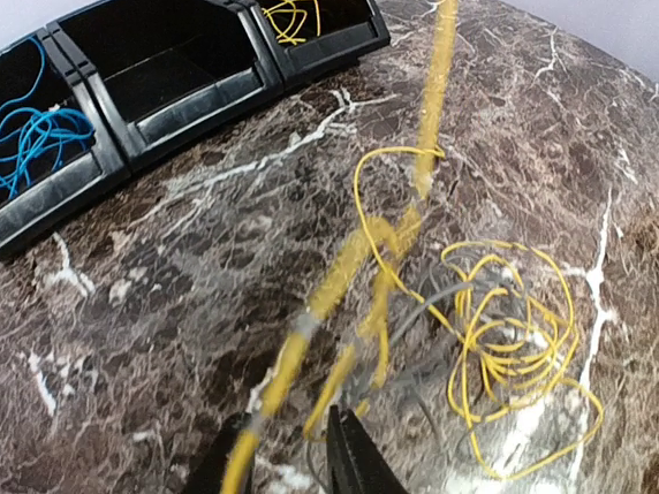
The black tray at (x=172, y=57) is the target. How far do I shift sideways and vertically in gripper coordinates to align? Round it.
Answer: 11 cm to the left, 9 cm up
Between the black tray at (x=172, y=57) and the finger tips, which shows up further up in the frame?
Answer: the black tray at (x=172, y=57)
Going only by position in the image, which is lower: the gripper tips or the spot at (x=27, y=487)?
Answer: the spot at (x=27, y=487)
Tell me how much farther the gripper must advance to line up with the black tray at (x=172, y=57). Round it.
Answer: ~33 cm
